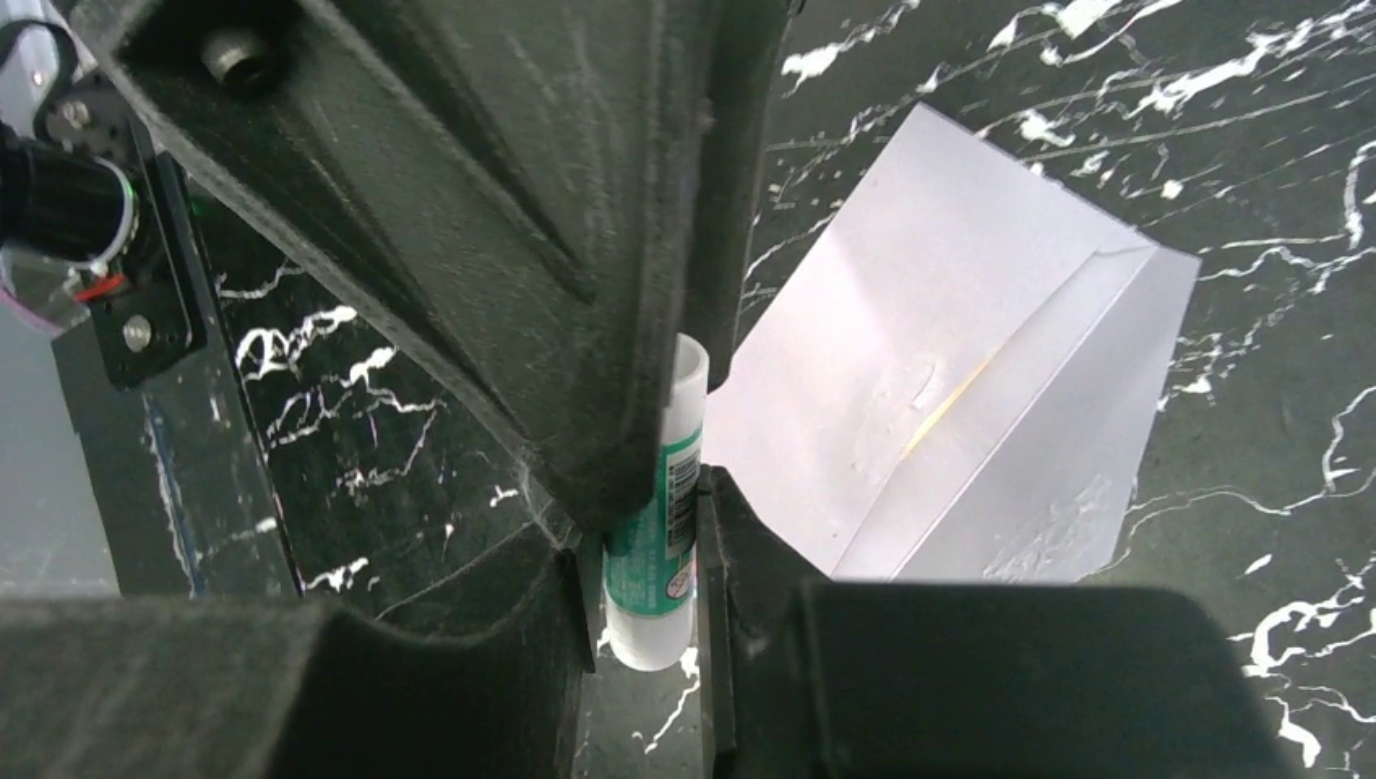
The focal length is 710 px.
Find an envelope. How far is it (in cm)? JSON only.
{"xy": [933, 406], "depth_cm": 28.7}
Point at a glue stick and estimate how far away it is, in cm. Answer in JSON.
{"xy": [646, 572], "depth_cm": 13.1}
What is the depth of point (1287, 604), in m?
0.25
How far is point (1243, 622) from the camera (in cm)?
25.4
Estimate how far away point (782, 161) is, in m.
0.31
